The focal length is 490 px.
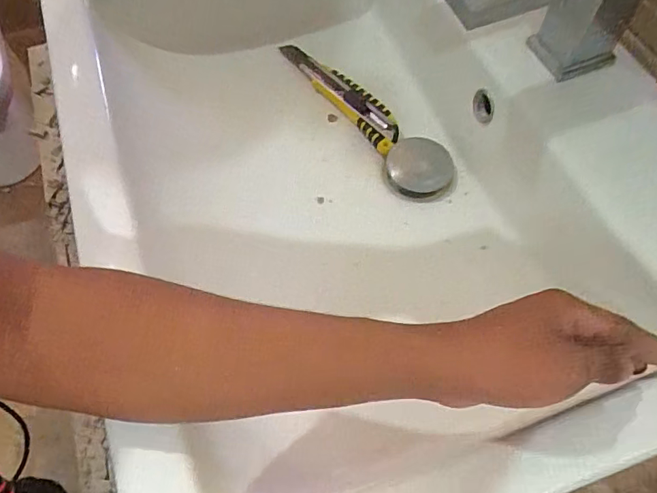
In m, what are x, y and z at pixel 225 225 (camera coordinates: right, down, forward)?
(-0.093, -0.019, 0.440)

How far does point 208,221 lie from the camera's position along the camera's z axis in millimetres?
432

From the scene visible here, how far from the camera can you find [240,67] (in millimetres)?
530

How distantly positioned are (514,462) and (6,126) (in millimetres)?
1700

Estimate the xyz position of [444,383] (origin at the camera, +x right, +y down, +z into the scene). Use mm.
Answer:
(61, 72, 264)

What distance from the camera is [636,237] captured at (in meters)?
0.426

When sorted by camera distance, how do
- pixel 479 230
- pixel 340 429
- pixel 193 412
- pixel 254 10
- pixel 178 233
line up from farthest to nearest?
pixel 254 10 > pixel 479 230 > pixel 178 233 > pixel 340 429 > pixel 193 412

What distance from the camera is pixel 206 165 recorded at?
18.25 inches

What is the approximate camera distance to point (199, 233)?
0.422 m

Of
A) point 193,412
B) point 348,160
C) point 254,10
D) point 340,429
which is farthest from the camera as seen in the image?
point 254,10

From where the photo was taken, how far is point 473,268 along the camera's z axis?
0.465m

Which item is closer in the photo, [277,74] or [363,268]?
[363,268]

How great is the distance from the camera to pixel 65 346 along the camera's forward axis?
23.8 cm

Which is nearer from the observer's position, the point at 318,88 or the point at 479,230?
the point at 479,230

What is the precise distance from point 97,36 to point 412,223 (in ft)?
1.156

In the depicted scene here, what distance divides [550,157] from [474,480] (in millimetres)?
265

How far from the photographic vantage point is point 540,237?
0.443 meters

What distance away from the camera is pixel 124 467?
10.72 inches

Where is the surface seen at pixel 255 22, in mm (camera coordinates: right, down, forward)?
(-96, -293, 641)

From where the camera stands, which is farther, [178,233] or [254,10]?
[254,10]

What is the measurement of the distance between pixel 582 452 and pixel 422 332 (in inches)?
4.41

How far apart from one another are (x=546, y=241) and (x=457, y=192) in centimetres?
9.3

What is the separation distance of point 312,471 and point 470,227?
0.258 metres
